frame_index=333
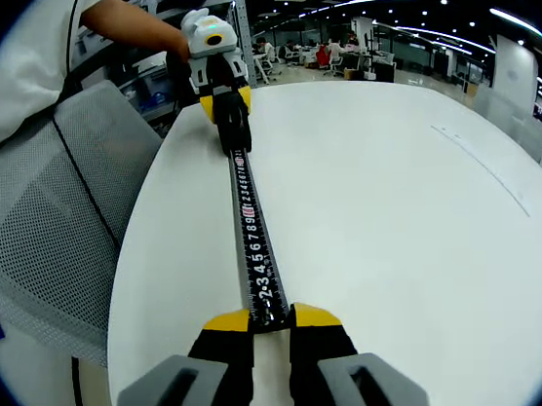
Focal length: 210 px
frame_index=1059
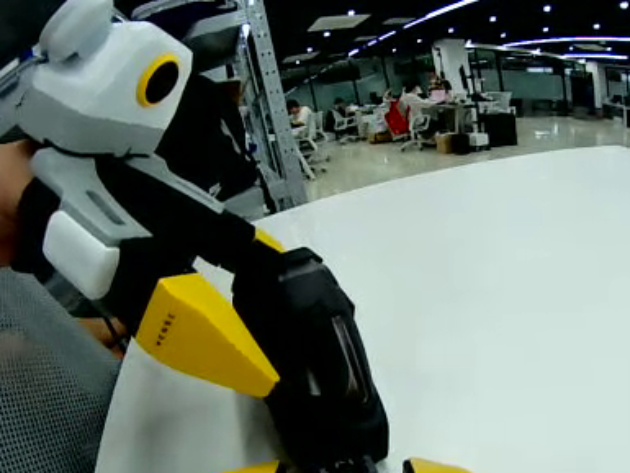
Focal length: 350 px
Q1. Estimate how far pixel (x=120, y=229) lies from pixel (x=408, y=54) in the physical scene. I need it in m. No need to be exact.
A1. approximately 6.74 meters

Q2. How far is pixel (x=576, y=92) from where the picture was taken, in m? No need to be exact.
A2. approximately 4.76 meters

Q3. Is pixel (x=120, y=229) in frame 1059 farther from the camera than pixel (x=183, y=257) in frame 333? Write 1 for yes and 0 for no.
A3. 0

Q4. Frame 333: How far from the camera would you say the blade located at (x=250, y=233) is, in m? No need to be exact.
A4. approximately 0.17 meters

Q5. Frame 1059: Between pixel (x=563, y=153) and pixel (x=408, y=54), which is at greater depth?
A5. pixel (x=408, y=54)

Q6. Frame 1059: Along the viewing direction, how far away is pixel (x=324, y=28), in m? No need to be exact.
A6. approximately 5.21 meters

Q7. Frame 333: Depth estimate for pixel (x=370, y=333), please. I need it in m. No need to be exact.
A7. approximately 0.11 meters

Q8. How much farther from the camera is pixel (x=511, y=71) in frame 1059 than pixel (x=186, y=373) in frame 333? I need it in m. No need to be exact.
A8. 5.01 meters

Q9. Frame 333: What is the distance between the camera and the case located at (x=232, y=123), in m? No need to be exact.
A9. approximately 0.26 meters

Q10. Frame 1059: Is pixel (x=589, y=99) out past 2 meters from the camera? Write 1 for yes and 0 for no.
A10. 1

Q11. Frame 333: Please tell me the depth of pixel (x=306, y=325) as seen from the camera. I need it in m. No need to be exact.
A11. approximately 0.08 meters

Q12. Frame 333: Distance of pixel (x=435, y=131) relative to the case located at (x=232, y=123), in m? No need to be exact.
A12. approximately 0.41 meters

